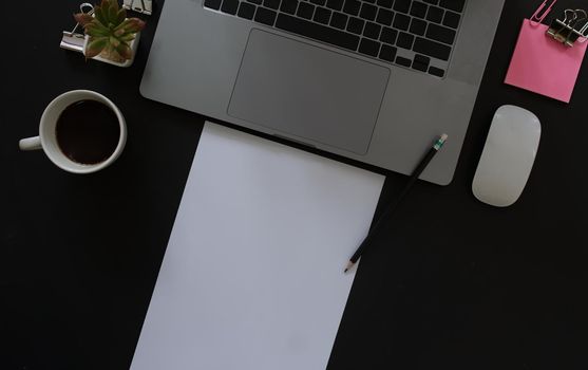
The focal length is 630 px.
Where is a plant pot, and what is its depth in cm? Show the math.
Pixel: (114, 61)
Edges: (83, 54), (136, 51)
Size in the image = √((136 - 83)² + (54 - 51)²) = 53 px
Actual size ≈ 5.9 cm
Depth = focal length · actual size / size in the image = 630 · 5.9 / 53 = 70.1 cm
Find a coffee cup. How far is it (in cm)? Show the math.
Pixel: (80, 132)
Edges: (19, 142), (126, 126)
Size in the image = √((126 - 19)² + (142 - 126)²) = 108 px
Actual size ≈ 11.5 cm
Depth = focal length · actual size / size in the image = 630 · 11.5 / 108 = 67.1 cm
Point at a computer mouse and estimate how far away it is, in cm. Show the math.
Pixel: (507, 156)
Edges: (491, 204), (522, 108)
Size in the image = √((522 - 491)² + (204 - 108)²) = 101 px
Actual size ≈ 11.1 cm
Depth = focal length · actual size / size in the image = 630 · 11.1 / 101 = 69.2 cm
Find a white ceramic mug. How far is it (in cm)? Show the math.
Pixel: (52, 137)
Edges: (19, 142), (124, 122)
Size in the image = √((124 - 19)² + (142 - 122)²) = 107 px
Actual size ≈ 11.0 cm
Depth = focal length · actual size / size in the image = 630 · 11.0 / 107 = 64.8 cm
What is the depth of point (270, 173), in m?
0.710
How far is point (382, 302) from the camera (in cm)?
71.5
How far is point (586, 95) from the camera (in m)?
0.720
